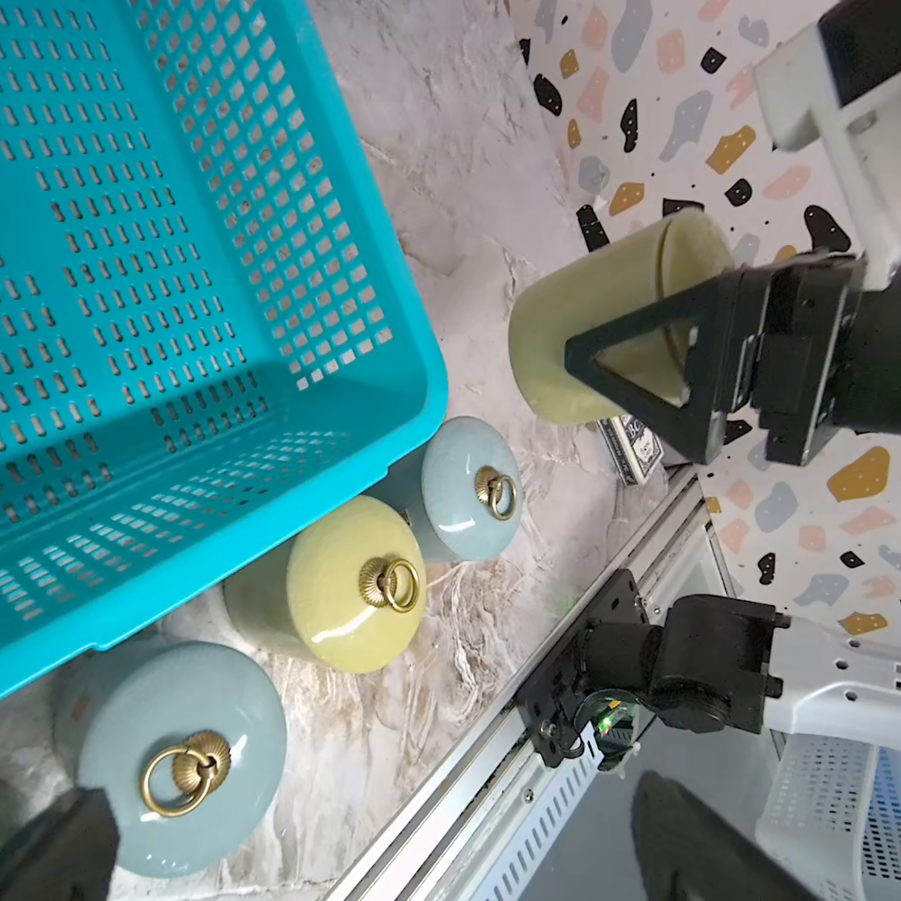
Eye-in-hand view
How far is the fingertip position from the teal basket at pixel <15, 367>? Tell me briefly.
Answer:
Something like 25.9 centimetres.
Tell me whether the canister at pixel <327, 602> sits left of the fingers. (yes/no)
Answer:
Yes
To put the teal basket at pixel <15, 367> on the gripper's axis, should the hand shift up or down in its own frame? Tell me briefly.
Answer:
The gripper should go up.
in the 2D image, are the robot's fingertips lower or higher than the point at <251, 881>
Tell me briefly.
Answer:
The robot's fingertips are higher in the 2D image.
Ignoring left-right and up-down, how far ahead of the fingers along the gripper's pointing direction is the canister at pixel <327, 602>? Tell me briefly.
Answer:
Still 13.8 centimetres.
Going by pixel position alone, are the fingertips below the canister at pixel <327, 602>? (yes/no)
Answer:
Yes.
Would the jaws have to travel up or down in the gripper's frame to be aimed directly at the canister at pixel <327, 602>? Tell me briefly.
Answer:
It's down.
